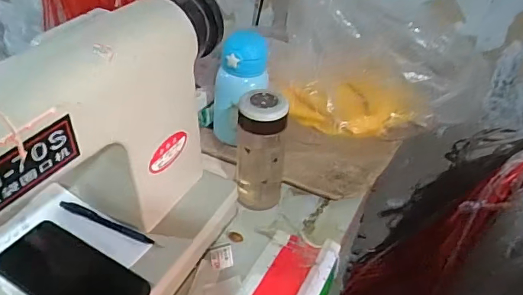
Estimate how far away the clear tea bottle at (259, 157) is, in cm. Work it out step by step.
Edge pixels: (263, 89), (259, 211)
True span parallel to the image plane ≈ 16.5 cm
Apparent span = √((263 - 259)² + (211 - 89)²) = 122 px
Focal length ≈ 460 px
Depth = focal length × true span / apparent span = 460 × 16.5 / 122 = 62.2 cm
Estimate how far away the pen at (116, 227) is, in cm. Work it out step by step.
Edge pixels: (60, 203), (161, 246)
True span parallel to the image plane ≈ 13.5 cm
Apparent span = √((161 - 60)² + (246 - 203)²) = 110 px
Depth = focal length × true span / apparent span = 460 × 13.5 / 110 = 56.5 cm
